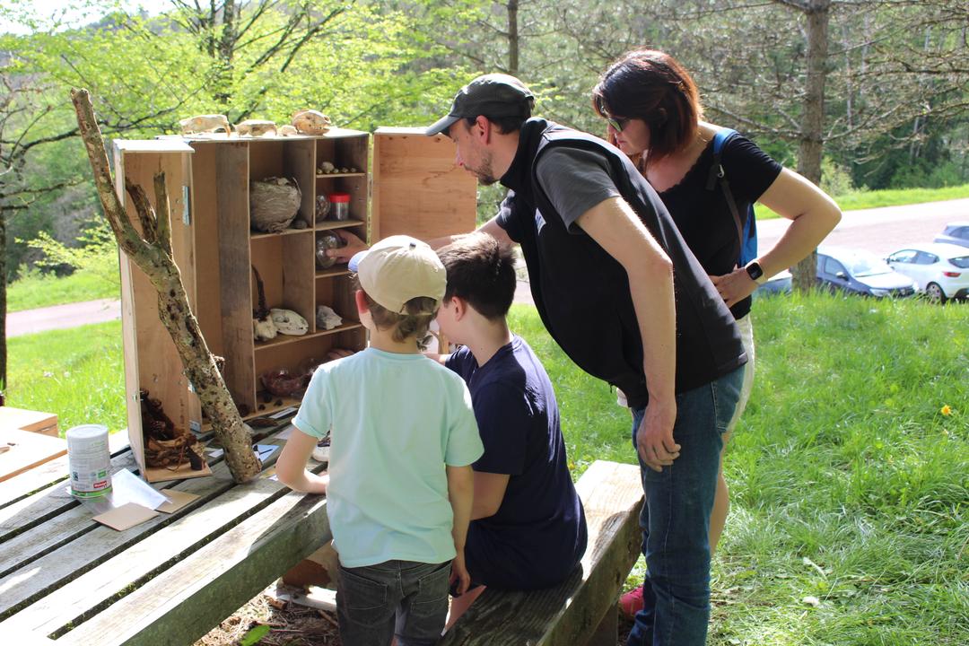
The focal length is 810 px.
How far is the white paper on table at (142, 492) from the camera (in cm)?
257.0
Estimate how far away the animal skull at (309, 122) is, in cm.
352.5
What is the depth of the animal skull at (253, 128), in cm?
335.0
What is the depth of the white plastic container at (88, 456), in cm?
248.0
